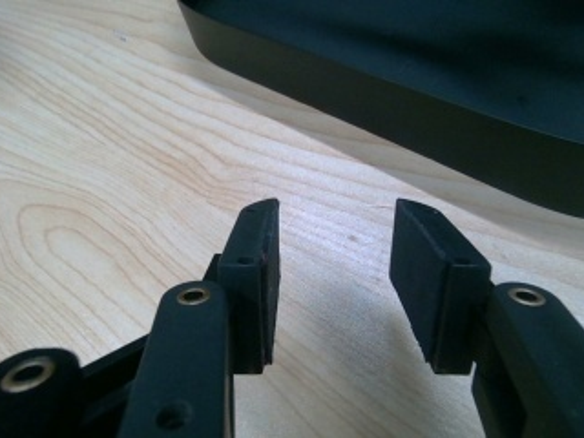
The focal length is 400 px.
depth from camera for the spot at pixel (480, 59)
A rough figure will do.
About 17cm from the camera.

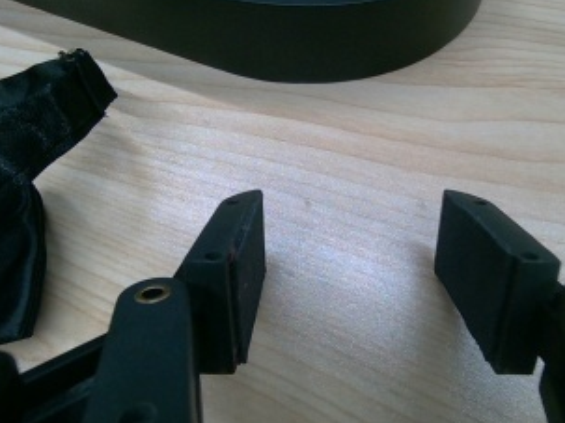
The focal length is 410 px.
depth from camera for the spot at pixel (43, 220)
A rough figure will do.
About 12cm from the camera.

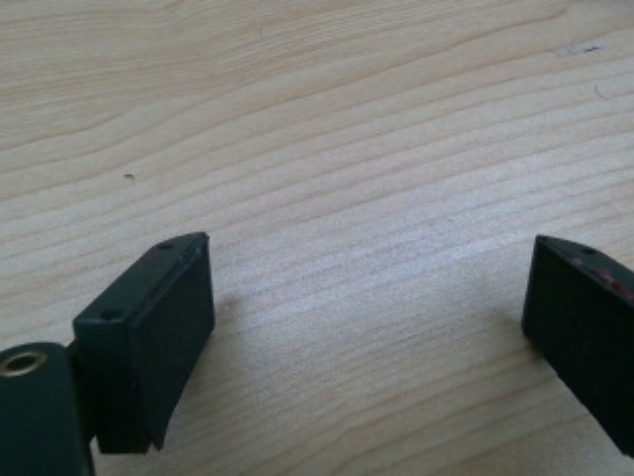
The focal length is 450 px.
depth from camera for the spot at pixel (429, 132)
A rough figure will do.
About 13cm from the camera.

